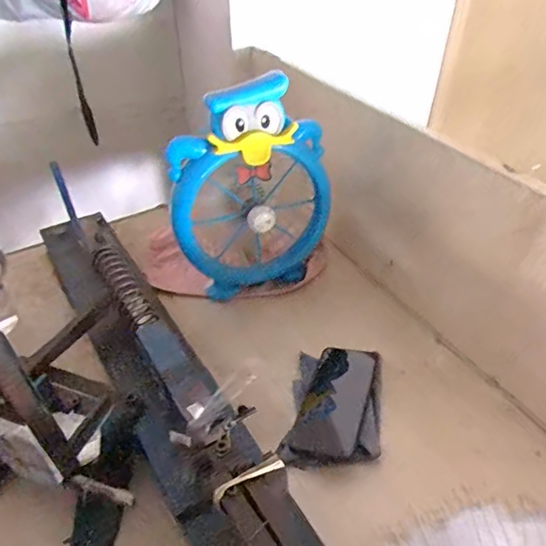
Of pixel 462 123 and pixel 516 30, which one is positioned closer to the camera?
pixel 516 30

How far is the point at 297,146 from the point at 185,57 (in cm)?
68.2

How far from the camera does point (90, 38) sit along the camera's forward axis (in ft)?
3.100

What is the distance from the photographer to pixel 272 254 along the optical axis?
82.4 cm

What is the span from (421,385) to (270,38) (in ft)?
2.360

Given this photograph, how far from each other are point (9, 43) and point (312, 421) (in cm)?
87.3

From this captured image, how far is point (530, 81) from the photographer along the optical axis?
1838 mm

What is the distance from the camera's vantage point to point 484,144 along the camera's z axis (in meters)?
1.992

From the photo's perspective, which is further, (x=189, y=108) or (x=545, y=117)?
(x=545, y=117)

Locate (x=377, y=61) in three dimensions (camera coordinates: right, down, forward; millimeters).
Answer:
(283, -570, 1272)

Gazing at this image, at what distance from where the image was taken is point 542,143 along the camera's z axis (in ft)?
6.996

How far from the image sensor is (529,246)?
0.508 m

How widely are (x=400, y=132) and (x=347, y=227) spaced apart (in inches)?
6.35

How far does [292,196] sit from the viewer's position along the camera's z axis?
2.319ft

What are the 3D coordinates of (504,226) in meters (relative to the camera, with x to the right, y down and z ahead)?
(0.266, -0.053, 0.525)

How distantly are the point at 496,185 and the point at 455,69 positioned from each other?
1312 mm

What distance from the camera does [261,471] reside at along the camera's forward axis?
1.186ft

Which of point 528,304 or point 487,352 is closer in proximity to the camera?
point 528,304

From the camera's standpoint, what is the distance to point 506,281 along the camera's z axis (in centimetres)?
55.8

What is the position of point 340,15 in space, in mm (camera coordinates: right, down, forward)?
(158, -592, 1091)

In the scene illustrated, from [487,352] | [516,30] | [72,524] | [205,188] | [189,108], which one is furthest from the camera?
[516,30]

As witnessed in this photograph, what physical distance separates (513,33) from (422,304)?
1444 millimetres

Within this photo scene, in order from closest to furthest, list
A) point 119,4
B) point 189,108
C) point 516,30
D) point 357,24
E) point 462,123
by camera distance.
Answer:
point 119,4 < point 357,24 < point 189,108 < point 516,30 < point 462,123
